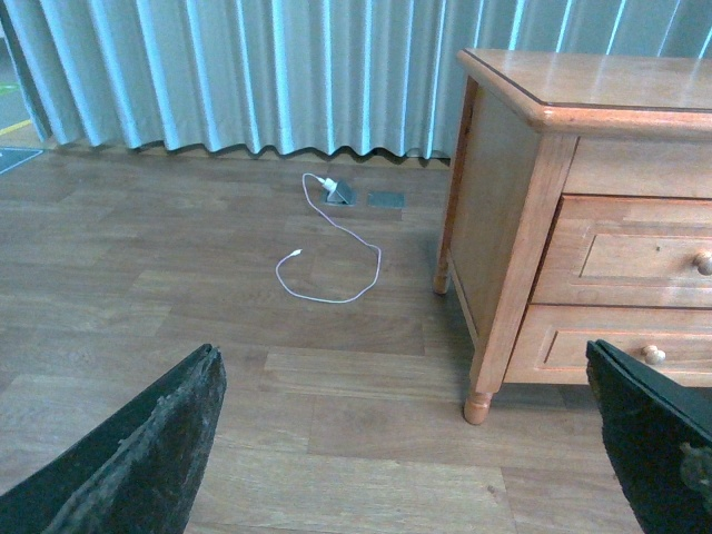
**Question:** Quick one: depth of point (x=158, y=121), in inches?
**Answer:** Roughly 66.9 inches.

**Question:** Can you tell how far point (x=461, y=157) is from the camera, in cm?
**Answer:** 80.6 centimeters or so.

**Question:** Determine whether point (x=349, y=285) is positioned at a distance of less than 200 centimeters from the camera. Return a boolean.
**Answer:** true

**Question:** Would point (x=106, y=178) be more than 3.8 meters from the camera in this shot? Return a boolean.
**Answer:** false

